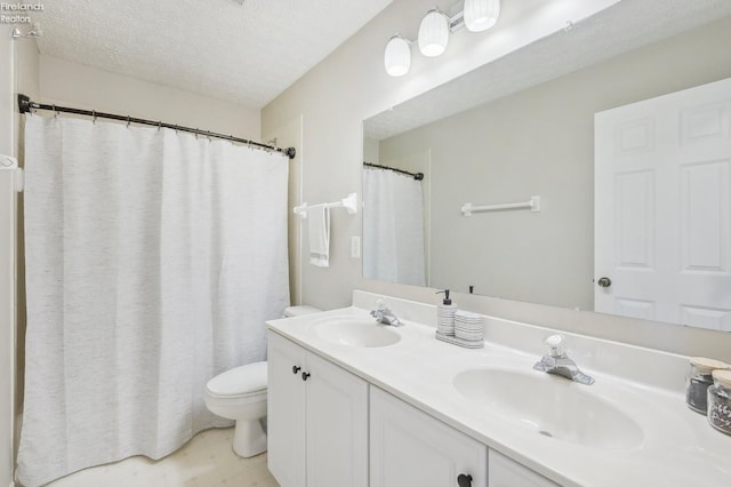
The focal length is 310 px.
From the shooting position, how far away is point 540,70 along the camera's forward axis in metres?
1.06

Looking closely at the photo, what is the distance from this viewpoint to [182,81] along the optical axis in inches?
88.0

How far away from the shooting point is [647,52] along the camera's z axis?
0.85 meters

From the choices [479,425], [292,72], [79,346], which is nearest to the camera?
[479,425]

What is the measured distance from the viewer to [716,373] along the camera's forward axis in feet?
2.03

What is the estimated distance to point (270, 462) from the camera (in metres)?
1.42

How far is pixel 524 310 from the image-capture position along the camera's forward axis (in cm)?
108

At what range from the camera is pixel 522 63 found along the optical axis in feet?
3.60

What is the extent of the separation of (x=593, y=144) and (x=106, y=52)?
2.59m

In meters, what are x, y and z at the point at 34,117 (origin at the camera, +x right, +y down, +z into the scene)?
(-1.55, -0.59, 1.46)

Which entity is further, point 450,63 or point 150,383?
point 150,383

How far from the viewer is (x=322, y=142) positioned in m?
2.00

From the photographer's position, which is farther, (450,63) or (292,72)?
(292,72)

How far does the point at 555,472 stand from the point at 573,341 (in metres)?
0.55

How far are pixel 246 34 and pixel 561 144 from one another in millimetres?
1728

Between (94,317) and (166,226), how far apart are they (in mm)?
561

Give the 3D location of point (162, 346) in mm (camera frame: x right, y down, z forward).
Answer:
(-1117, 569, 1715)

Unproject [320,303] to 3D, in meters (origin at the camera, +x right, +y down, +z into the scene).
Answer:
(-0.30, 0.39, 2.04)

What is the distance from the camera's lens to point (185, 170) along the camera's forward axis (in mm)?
1845

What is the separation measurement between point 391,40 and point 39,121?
1.69 m

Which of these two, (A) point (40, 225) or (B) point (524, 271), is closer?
(B) point (524, 271)

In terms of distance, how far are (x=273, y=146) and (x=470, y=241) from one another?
1.66 meters

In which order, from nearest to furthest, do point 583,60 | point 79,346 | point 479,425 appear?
point 479,425 < point 583,60 < point 79,346
